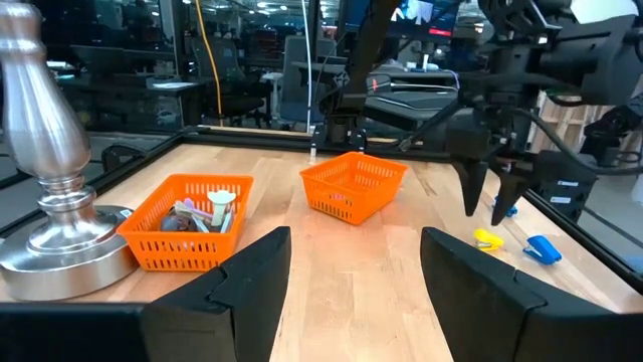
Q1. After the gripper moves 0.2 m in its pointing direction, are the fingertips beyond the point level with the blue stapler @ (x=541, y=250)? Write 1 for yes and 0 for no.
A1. 0

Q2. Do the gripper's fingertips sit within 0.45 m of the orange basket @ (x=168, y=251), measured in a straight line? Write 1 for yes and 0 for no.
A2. 1

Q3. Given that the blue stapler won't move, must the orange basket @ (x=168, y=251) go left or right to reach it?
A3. right

